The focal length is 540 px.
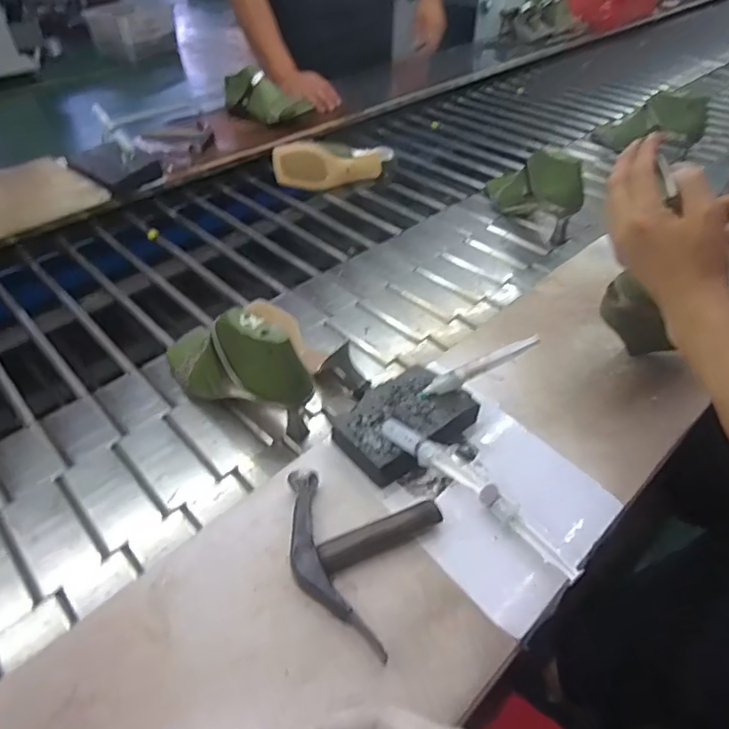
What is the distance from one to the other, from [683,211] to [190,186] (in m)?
0.946

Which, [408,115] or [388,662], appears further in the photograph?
[408,115]

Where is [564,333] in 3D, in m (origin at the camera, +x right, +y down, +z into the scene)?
(0.254, -0.038, 0.683)

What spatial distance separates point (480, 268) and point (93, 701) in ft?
2.491

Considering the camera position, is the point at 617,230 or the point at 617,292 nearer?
the point at 617,230

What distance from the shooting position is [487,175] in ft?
3.757

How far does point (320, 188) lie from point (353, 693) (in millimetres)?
889

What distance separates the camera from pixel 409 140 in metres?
1.323

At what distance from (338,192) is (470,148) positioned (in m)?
0.386

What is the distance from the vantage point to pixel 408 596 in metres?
0.432

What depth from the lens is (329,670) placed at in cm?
38.9

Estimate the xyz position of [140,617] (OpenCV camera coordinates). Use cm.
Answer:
(-17.4, 19.6, 41.1)

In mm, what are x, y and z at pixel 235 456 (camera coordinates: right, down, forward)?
(-145, 103, 600)

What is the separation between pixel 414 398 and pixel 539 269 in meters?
0.452

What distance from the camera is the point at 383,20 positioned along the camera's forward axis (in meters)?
1.513

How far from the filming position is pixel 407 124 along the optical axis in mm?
1390

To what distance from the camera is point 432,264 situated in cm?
88.6

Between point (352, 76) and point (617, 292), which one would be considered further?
point (352, 76)

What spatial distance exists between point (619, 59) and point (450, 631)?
6.864ft

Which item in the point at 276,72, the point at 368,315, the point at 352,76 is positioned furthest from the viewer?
the point at 352,76

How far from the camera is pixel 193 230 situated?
97.6 centimetres

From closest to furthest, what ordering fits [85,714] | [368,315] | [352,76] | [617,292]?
1. [85,714]
2. [617,292]
3. [368,315]
4. [352,76]

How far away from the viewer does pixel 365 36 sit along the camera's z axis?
1481 millimetres
